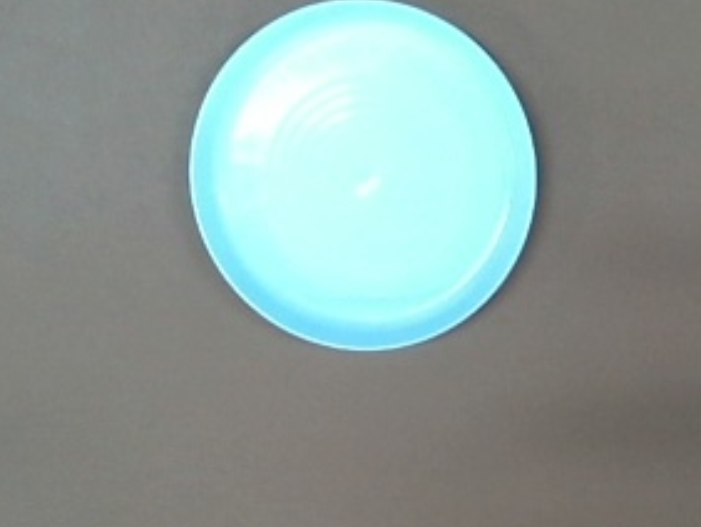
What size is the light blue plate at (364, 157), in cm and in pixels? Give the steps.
Real span ≈ 18.5 cm
Edge pixels: (364, 1), (364, 349)
Apparent span = 349 − 1 = 348 px
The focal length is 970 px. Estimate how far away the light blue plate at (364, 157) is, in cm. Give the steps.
Distance = focal length × real span ÷ apparent span = 970 × 18.5 ÷ 348 = 51.6 cm
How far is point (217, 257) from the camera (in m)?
0.52
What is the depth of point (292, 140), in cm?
52.1
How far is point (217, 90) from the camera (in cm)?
50.7
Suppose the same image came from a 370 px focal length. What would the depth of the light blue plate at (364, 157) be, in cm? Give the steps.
Distance = focal length × real span ÷ apparent span = 370 × 18.5 ÷ 348 = 19.7 cm
